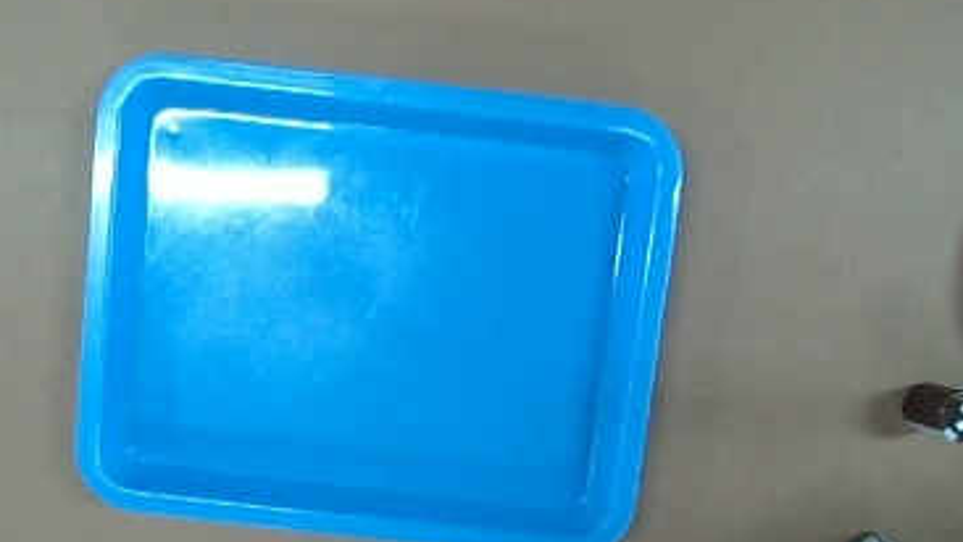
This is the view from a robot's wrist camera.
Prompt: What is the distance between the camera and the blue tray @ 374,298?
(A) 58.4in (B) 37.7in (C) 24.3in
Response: C

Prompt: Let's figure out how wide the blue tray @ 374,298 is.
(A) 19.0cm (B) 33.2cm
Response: B

